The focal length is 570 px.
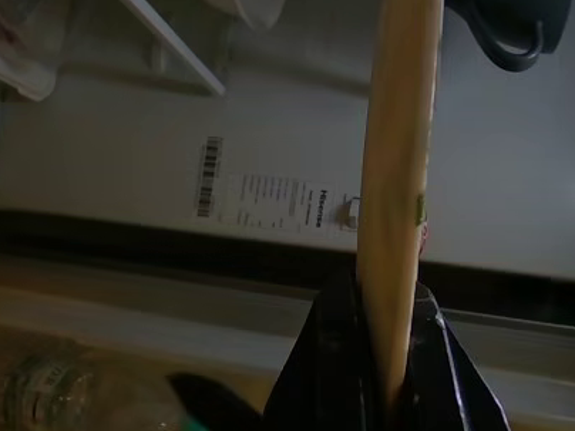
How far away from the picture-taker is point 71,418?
46.5 centimetres

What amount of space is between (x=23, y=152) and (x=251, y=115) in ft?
0.724

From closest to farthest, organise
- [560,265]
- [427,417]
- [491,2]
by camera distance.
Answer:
[427,417]
[491,2]
[560,265]

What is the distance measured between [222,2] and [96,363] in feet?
1.009

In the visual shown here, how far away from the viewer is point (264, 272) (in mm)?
489

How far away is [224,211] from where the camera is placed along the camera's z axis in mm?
487

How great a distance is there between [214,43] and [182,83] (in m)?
0.045

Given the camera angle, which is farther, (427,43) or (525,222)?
(525,222)

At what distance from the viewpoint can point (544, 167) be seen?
1.424 feet

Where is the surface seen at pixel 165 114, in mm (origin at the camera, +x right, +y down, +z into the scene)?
(-106, -89, 510)

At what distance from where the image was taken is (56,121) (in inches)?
21.04

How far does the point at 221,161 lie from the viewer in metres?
0.492

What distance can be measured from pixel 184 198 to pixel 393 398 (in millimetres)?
439

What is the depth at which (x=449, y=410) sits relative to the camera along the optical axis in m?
0.066

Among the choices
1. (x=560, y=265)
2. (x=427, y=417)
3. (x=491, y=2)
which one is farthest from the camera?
(x=560, y=265)

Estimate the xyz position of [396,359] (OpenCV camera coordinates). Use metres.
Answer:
(0.014, 0.019, 0.073)

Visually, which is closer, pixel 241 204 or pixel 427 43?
pixel 427 43

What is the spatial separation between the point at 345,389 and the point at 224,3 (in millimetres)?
351

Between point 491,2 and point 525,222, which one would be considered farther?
point 525,222

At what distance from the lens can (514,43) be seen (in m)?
0.306

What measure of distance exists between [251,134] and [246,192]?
5.0cm

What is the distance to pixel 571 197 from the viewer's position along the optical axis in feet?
1.405

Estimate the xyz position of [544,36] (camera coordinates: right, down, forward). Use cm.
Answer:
(14.0, -9.7, 29.9)
